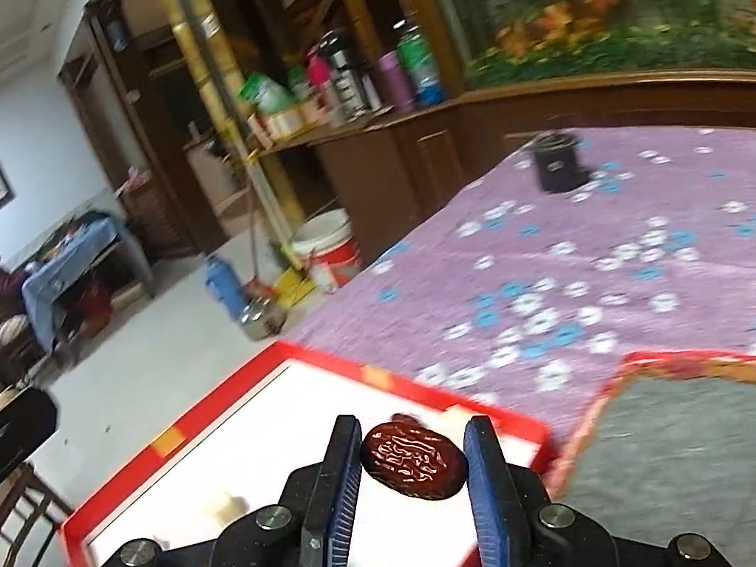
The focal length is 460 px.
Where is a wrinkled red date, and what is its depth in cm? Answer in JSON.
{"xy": [410, 459], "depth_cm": 11.2}
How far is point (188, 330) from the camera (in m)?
2.497
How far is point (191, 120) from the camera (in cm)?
435.3
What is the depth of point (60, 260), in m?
2.725
